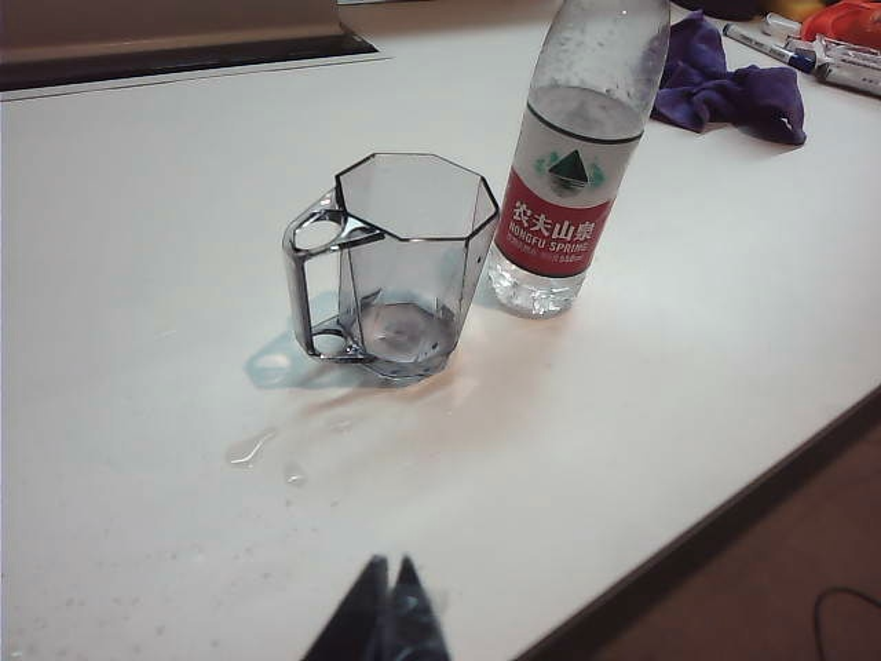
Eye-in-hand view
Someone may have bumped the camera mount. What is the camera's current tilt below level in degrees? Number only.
43
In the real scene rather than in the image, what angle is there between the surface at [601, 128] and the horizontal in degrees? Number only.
75
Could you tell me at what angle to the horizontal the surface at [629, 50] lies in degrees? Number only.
77
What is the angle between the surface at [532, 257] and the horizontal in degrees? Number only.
87
